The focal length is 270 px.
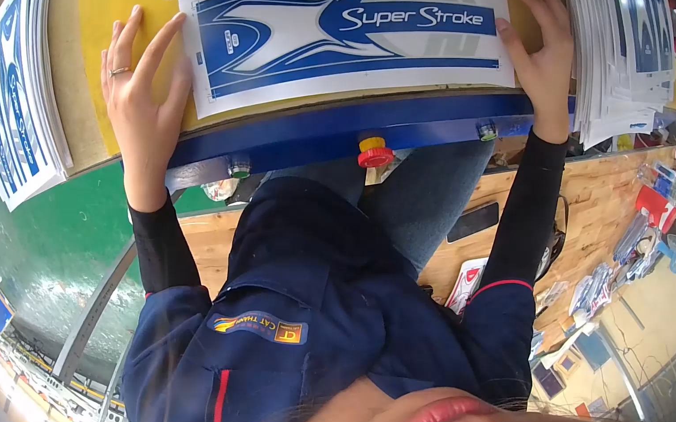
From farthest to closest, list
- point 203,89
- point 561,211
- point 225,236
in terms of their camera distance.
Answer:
point 561,211 → point 225,236 → point 203,89

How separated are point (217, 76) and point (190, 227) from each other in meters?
0.476

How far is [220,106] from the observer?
0.679ft

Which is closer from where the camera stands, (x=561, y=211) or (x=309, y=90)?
(x=309, y=90)

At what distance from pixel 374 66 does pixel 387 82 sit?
0.018 meters

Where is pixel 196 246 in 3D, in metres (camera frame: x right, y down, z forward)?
(-0.352, 0.092, 0.611)

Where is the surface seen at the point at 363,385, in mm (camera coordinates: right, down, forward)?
(20, 139, 183)

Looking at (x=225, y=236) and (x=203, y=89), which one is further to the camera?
(x=225, y=236)

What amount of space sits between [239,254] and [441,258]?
0.551 m

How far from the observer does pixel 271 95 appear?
0.682ft

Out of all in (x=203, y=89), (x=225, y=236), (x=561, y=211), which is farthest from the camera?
(x=561, y=211)

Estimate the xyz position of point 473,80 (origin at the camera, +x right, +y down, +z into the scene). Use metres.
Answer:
(0.131, -0.123, 0.216)

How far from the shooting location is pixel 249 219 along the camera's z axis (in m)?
0.451

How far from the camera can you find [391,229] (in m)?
0.496

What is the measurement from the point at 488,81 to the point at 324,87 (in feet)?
0.528

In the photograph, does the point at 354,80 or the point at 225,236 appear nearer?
the point at 354,80

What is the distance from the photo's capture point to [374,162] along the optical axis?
29.6cm

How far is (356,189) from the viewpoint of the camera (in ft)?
1.689

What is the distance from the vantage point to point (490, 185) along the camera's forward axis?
0.599 meters

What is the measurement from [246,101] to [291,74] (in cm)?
4.4

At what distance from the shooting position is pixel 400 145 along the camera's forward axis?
12.59 inches

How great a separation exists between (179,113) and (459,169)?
1.457ft

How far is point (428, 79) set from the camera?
213 mm
